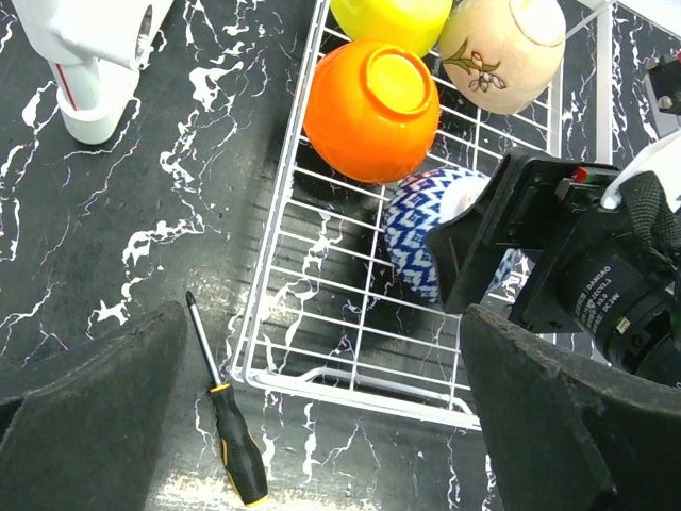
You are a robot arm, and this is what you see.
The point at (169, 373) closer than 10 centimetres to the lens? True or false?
False
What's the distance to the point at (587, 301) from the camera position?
22.2 centimetres
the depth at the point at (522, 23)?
38.1 centimetres
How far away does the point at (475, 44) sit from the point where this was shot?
39.3 centimetres
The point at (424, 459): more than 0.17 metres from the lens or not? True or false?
True
